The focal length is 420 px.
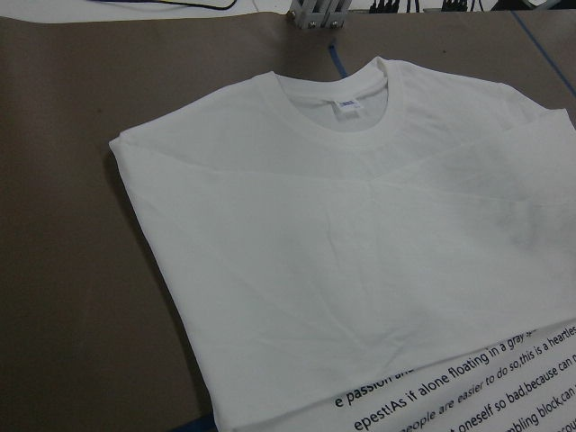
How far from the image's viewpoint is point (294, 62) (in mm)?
484

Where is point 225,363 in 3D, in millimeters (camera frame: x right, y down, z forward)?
(-46, 107, 309)

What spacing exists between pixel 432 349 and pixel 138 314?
246 mm

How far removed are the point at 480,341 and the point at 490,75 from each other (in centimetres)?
40.1

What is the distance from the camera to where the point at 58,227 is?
1.051ft

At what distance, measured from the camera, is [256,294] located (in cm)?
34.0

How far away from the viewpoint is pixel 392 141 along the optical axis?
474mm

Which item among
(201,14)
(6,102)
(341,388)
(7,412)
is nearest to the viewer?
(7,412)

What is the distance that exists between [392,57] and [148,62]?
0.309 meters

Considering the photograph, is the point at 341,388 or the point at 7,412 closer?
the point at 7,412

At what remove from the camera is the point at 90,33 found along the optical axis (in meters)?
0.414

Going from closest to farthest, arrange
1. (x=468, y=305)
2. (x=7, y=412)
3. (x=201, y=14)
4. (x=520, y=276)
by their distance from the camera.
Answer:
(x=7, y=412) → (x=468, y=305) → (x=520, y=276) → (x=201, y=14)

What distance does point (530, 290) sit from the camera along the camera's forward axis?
1.407 feet

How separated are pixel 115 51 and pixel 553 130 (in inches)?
22.25

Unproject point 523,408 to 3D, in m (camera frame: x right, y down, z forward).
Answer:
(0.206, 0.166, 0.365)

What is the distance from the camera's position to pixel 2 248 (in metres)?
0.301

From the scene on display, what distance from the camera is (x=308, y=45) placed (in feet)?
1.655

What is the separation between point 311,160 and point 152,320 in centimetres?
21.6

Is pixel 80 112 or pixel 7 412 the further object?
pixel 80 112

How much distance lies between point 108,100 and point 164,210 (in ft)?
0.408

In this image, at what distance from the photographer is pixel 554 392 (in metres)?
0.382

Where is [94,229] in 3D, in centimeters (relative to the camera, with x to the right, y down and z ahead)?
(-15.2, 0.8, 32.8)
